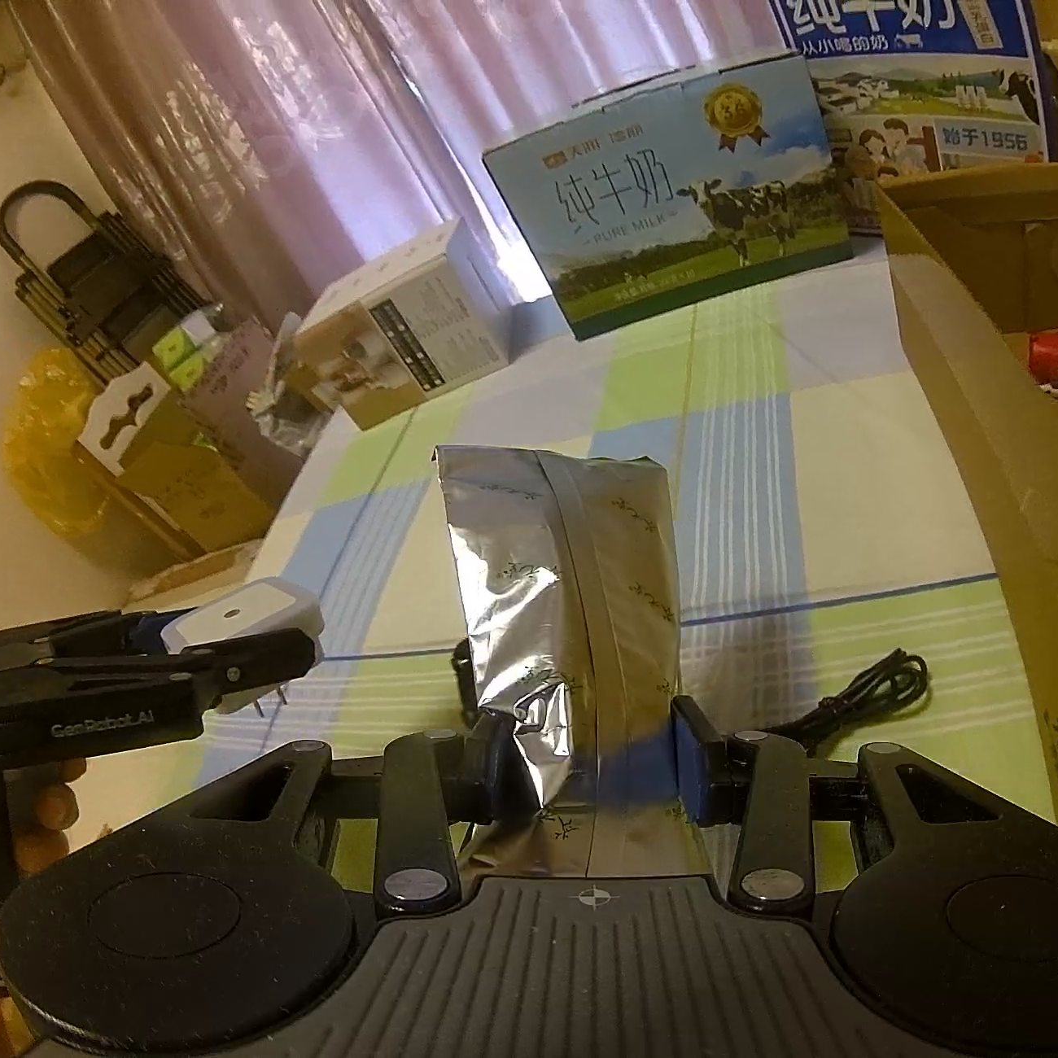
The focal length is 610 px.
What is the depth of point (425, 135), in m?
1.143
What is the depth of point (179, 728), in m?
0.144
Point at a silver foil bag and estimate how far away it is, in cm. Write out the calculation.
Pixel: (565, 553)
Edges: (473, 665), (678, 653)
Apparent span = √((678 − 473)² + (665 − 653)²) = 205 px
Real span ≈ 4.5 cm
Depth = focal length × real span ÷ apparent span = 610 × 4.5 ÷ 205 = 13.4 cm
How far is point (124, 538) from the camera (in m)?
1.278
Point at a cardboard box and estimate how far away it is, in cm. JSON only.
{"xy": [678, 189], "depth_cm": 42.6}
